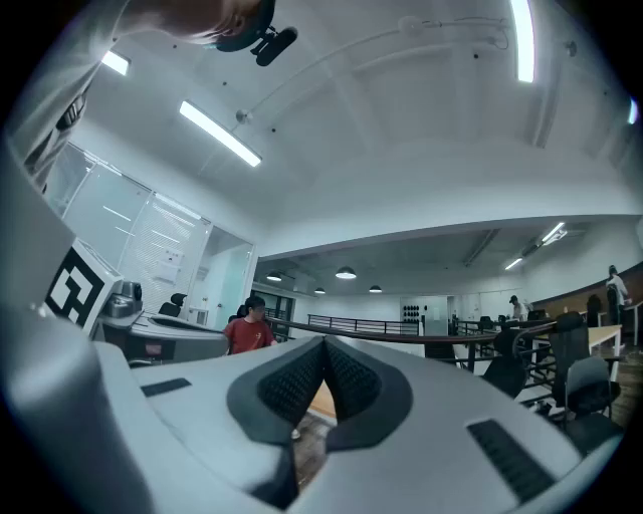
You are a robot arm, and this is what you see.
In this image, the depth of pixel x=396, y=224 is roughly 1.71 m.
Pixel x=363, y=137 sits 2.00 m from the camera.
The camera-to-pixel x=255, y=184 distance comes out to 2.82 m.
